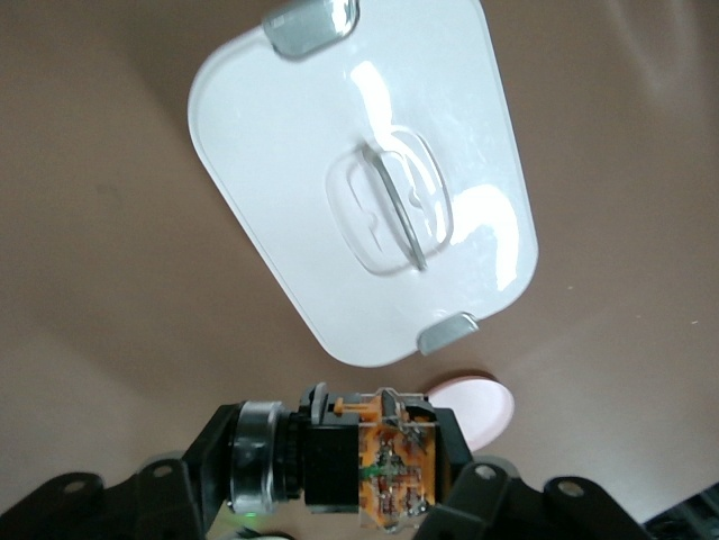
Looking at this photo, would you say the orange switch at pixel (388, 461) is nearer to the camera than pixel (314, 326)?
Yep

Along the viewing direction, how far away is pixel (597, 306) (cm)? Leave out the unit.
68.9

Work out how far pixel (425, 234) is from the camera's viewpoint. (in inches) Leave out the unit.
15.4

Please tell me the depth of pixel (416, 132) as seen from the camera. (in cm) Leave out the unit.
34.5

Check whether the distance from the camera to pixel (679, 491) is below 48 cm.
Nope

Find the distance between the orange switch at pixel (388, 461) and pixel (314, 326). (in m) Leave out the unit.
0.293

